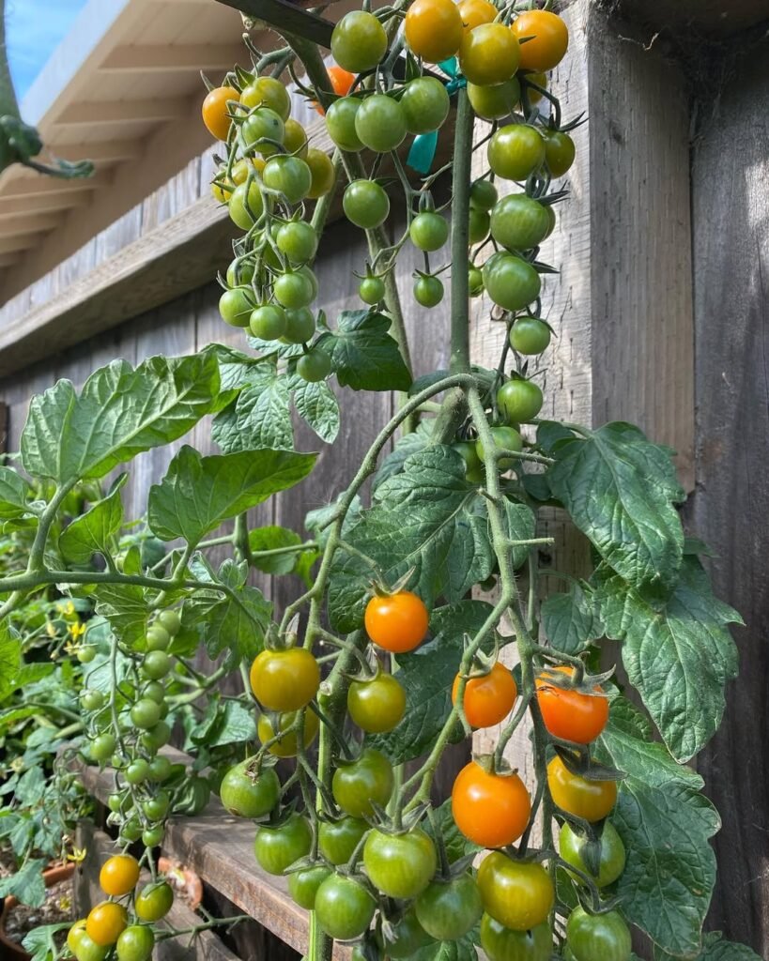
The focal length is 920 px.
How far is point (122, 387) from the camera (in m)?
0.401
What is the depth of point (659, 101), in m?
0.512
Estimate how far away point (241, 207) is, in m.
0.413
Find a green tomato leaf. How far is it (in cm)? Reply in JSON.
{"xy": [675, 654], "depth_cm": 37.6}
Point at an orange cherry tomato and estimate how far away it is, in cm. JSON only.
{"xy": [489, 806], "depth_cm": 27.9}
